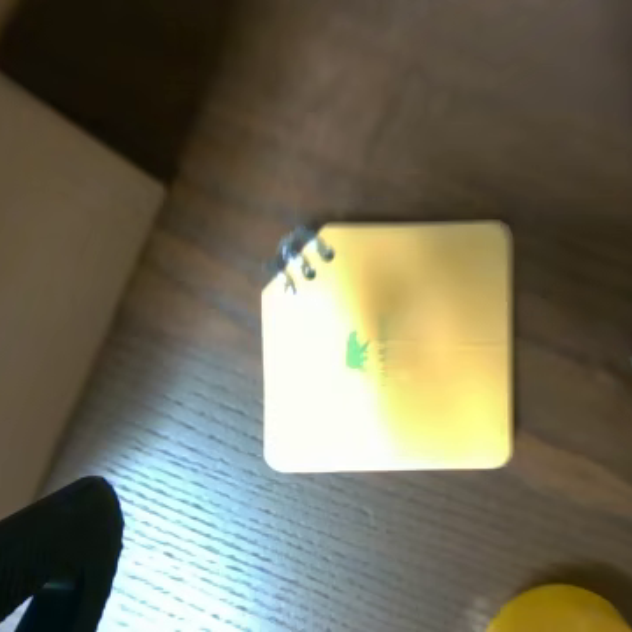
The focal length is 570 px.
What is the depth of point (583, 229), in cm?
19.7
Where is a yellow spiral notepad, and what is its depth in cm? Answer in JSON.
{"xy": [385, 292], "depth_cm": 19.1}
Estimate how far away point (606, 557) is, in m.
0.196
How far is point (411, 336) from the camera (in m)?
0.191
